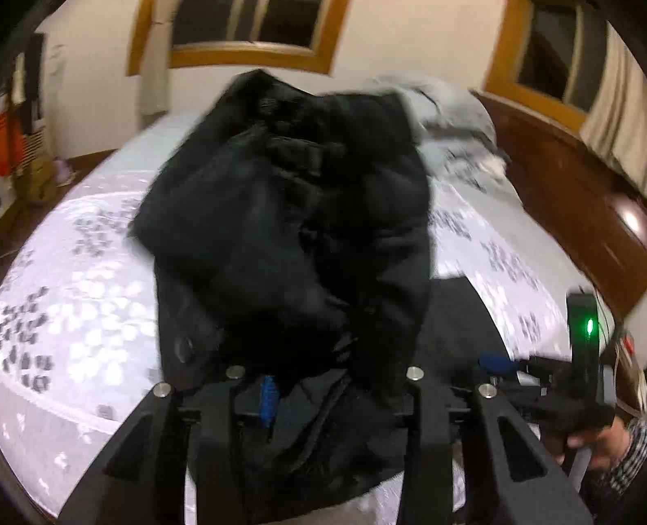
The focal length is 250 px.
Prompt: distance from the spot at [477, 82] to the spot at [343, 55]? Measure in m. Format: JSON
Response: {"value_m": 1.136}

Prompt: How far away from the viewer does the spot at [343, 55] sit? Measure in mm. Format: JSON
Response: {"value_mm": 1521}

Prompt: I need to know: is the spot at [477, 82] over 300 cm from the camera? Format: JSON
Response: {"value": false}

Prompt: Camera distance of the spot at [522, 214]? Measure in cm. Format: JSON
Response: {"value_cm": 93.9}

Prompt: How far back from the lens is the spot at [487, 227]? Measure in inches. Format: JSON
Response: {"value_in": 26.2}

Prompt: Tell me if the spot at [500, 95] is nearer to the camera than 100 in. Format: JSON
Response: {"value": true}

